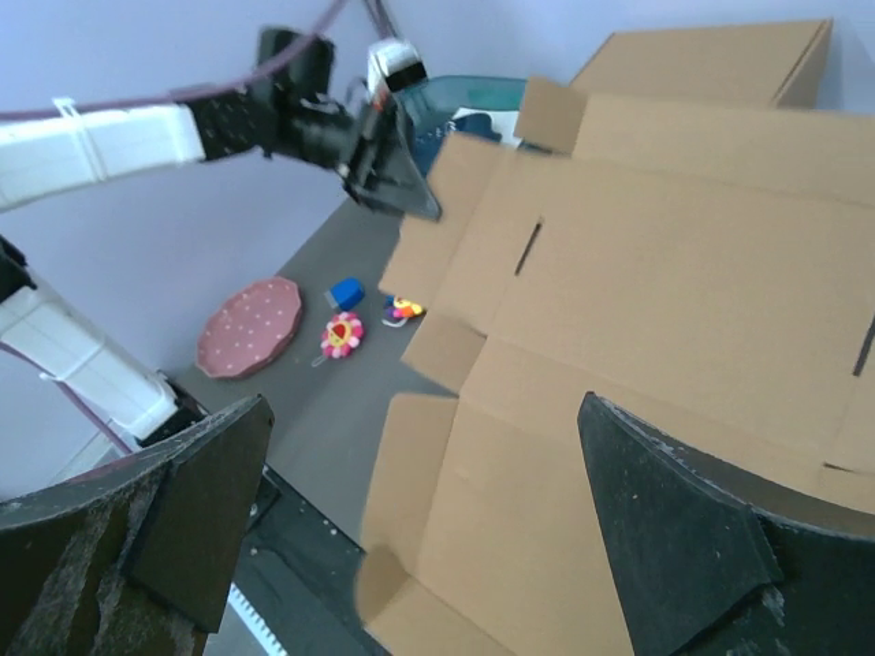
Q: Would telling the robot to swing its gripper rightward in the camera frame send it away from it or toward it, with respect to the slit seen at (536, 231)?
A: toward it
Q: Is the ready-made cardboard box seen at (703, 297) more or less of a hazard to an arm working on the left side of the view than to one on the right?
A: less
